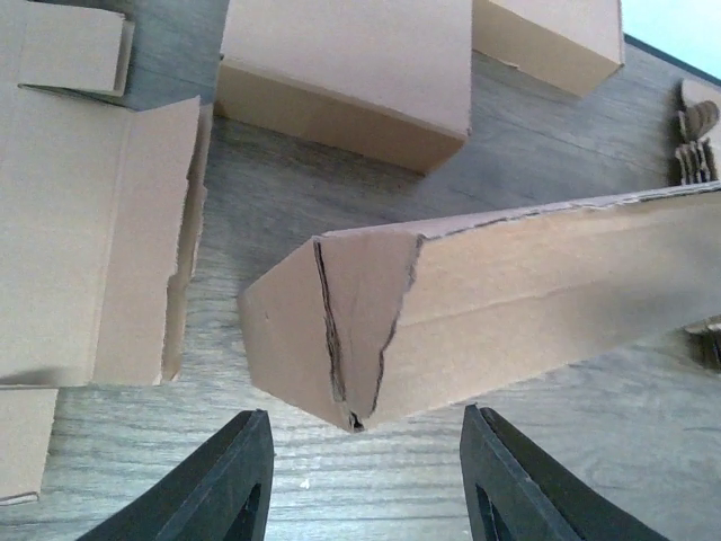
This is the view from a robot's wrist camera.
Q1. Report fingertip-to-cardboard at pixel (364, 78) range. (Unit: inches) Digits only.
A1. 10.6

